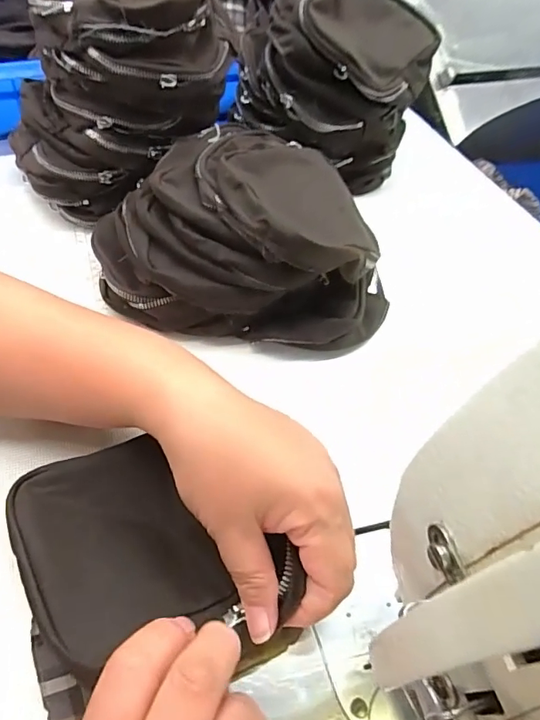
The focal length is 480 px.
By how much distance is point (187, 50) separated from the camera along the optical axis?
14.88 inches

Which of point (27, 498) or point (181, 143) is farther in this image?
point (181, 143)

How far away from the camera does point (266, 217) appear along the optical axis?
321 millimetres

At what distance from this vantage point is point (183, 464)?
22.5 centimetres

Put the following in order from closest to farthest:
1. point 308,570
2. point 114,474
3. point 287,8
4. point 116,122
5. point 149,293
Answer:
point 308,570, point 114,474, point 149,293, point 116,122, point 287,8

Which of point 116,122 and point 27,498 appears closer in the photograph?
point 27,498

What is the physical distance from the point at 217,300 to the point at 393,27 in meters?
0.34

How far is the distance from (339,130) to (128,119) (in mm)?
203

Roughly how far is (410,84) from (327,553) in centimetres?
44.1

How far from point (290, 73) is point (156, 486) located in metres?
0.38

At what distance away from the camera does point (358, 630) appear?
25.9cm

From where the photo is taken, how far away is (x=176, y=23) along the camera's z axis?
0.35m

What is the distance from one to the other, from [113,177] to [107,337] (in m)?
0.22

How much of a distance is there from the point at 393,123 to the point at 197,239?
280 mm

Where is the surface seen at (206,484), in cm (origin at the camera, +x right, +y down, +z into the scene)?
(-3.3, 5.9, 22.4)

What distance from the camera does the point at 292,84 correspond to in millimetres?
452

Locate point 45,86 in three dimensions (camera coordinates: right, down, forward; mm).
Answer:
(-210, -250, 413)

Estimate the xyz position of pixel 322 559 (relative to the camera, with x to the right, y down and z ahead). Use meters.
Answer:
(0.020, 0.091, 0.225)

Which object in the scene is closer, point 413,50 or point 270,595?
point 270,595

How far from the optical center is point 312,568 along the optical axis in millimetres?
227

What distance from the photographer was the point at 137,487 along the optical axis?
262 mm

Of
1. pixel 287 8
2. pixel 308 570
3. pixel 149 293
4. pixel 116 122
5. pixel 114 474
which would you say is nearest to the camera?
pixel 308 570

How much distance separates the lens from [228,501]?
0.22 meters
